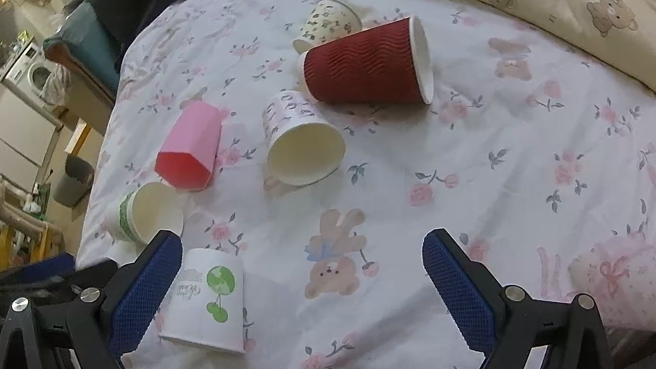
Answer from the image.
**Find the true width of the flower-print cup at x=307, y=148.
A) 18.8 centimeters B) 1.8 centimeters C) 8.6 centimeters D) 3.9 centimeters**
C)

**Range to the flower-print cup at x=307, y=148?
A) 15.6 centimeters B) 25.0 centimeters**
B)

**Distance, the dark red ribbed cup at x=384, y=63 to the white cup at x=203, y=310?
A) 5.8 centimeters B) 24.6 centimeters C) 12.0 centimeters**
B)

